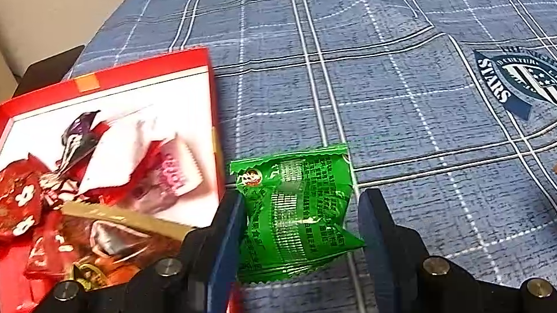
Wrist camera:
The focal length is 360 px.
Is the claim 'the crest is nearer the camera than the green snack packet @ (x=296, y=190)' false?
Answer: Yes.
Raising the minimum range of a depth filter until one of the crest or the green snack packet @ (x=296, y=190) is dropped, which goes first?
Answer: The green snack packet.
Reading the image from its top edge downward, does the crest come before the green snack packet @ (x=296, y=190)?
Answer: Yes.
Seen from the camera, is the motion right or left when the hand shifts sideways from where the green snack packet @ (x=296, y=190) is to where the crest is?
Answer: Right.
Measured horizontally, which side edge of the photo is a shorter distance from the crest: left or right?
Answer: Right.
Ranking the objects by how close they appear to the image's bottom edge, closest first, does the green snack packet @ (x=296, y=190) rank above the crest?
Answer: Yes.
